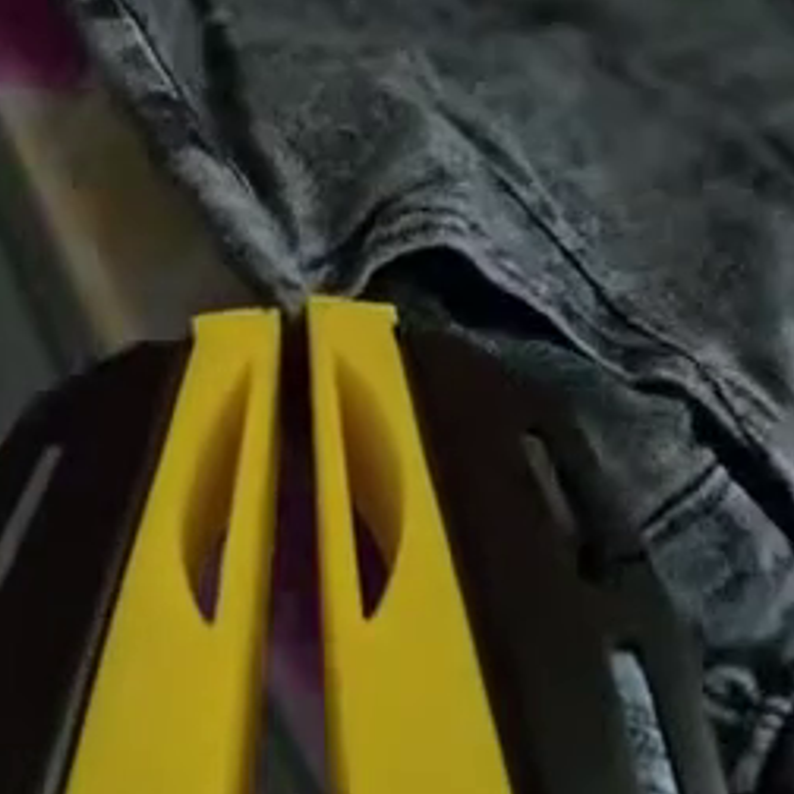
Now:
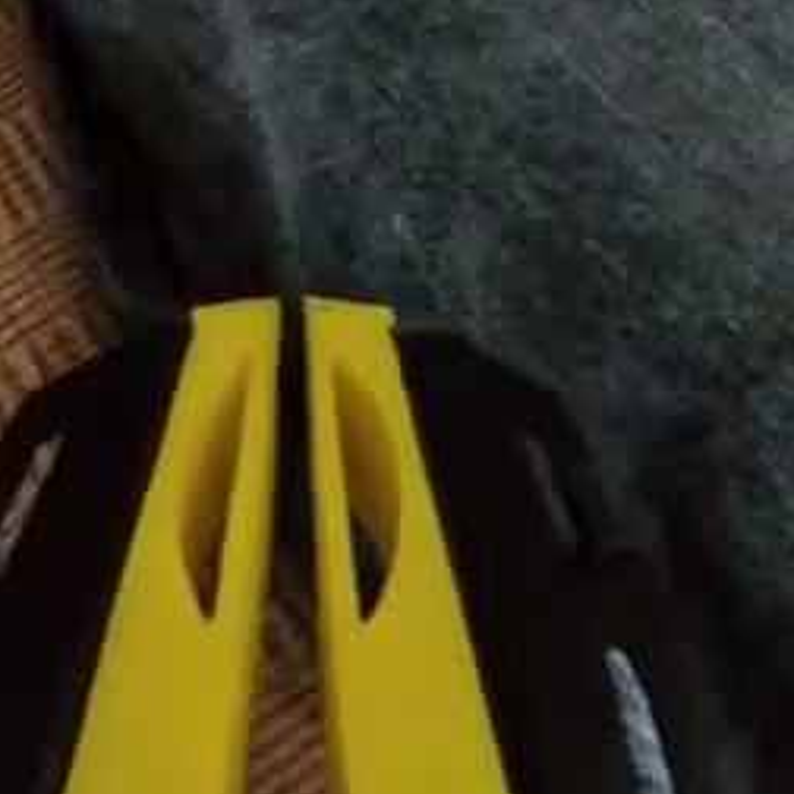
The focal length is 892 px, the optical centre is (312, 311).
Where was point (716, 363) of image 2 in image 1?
[529, 80]
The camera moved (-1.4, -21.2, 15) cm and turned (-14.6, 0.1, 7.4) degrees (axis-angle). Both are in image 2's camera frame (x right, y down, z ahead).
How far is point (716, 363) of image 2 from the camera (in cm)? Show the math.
In image 1: (529, 80)
Lens distortion: too large to triangulate
Depth ≈ 18.3 cm
